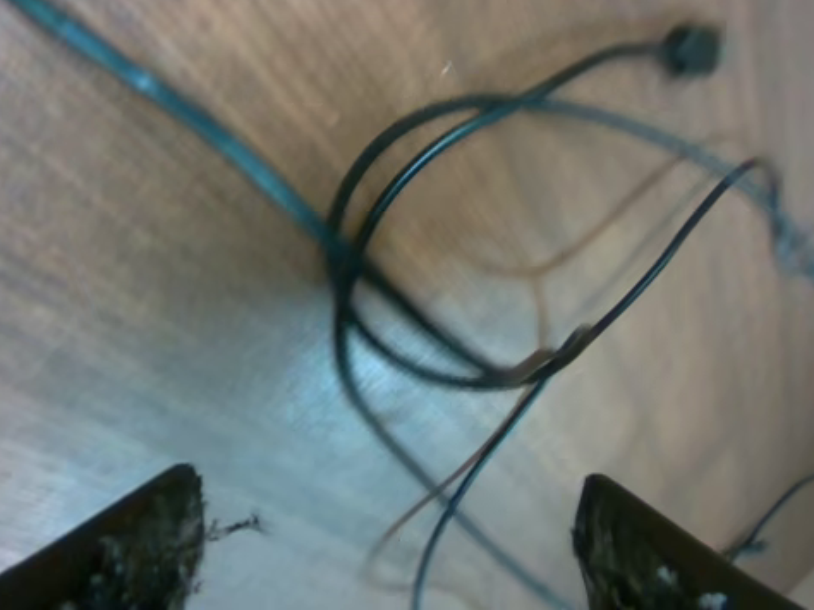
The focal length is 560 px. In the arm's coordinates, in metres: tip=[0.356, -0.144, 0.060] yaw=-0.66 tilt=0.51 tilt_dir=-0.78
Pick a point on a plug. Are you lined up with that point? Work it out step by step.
Plug: at (692, 42)
Going straight down, the gripper lands at: (263, 310)
Gap right in the image ≈ 0.146 m
Gap up in the image ≈ 0.063 m
Image right, in the arm's axes = (cos(yaw), sin(yaw)) = (cos(-0.66), sin(-0.66)) = (0.790, -0.613)
Image up, in the arm's axes = (-sin(yaw), cos(yaw)) = (0.613, 0.790)
Move = gap right · image right + gap up · image up = 0.146 · (0.790, -0.613) + 0.063 · (0.613, 0.790) = (0.154, -0.040) m
Target = tip + move = (0.356, -0.144) + (0.154, -0.040) = (0.510, -0.184) m
Length of the move = √(0.154² + (-0.040)²) = 0.159 m
Lined up (within 0.02 m)? 0.159 ≥ 0.02, so no
